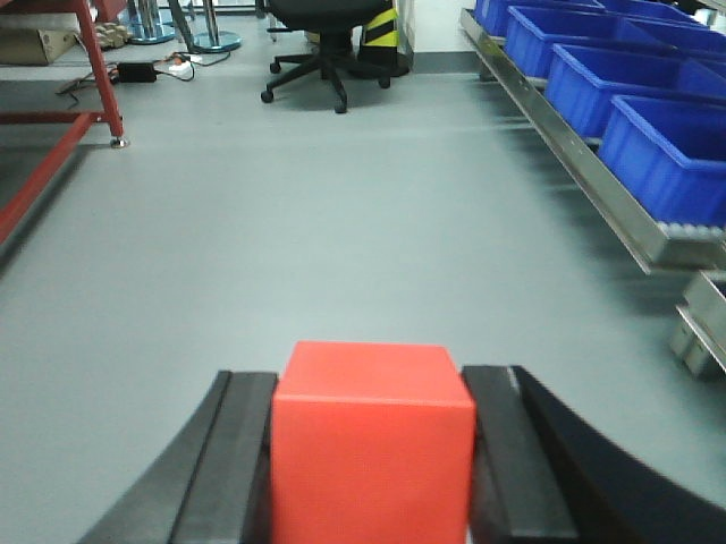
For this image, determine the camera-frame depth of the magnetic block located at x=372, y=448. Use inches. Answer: 3.7 inches
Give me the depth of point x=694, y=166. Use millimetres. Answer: 1235 millimetres
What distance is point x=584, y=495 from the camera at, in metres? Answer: 0.078 metres
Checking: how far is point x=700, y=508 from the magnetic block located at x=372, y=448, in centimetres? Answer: 4.7 centimetres
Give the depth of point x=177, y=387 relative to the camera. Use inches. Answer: 53.0 inches
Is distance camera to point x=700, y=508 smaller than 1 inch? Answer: no
